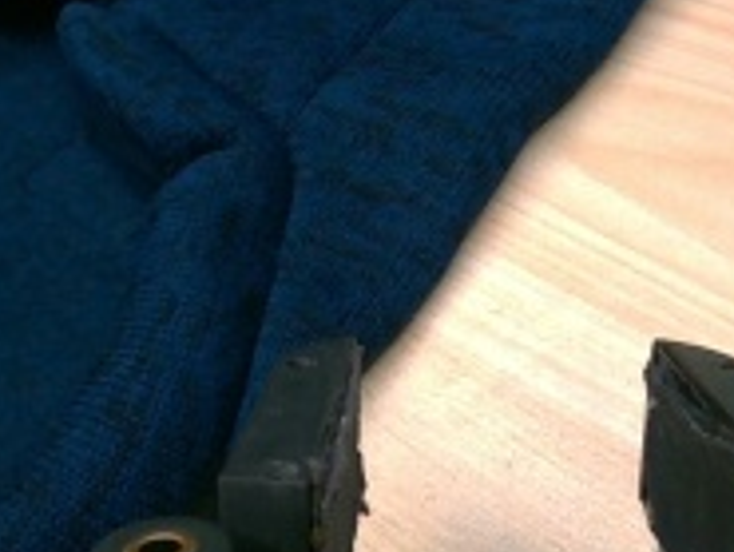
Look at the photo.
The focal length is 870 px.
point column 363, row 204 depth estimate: 0.165 meters
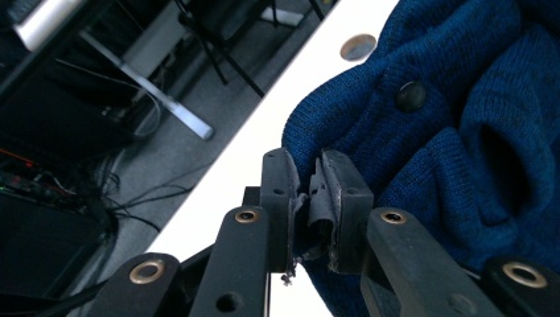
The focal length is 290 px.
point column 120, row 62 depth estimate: 1.292 meters
